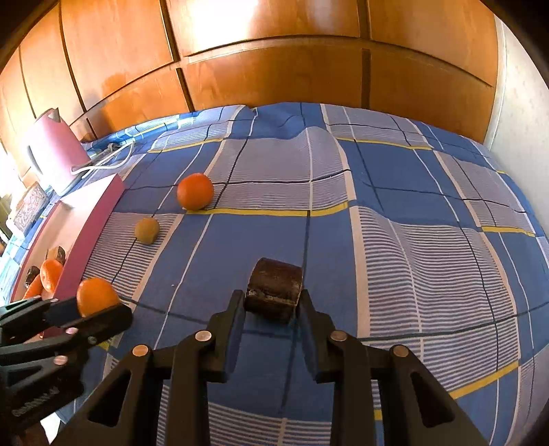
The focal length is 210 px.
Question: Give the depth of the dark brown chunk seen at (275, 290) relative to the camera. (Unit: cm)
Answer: 11.0 centimeters or so.

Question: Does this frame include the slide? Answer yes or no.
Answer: no

